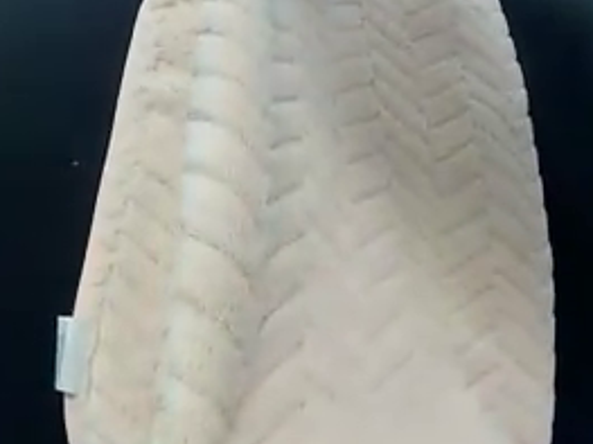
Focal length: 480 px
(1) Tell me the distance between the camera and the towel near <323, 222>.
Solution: Roughly 185mm.
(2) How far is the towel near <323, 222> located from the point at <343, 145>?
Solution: Just about 38mm.
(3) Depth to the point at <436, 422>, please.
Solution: It's roughly 178mm from the lens.
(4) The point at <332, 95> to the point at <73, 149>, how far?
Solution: Around 119mm, point to point.
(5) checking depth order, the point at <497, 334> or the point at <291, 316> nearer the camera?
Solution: Looks like the point at <291, 316>.
